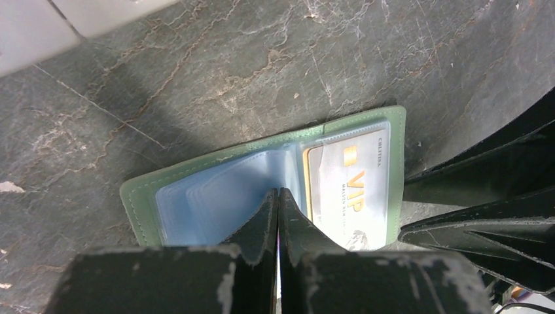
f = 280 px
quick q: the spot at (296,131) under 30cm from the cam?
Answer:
yes
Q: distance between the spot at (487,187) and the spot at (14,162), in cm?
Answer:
24.1
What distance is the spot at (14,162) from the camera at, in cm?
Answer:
10.1
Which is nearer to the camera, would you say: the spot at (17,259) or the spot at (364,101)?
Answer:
spot at (17,259)
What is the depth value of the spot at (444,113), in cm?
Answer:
20.2
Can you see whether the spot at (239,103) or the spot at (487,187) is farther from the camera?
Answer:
spot at (487,187)
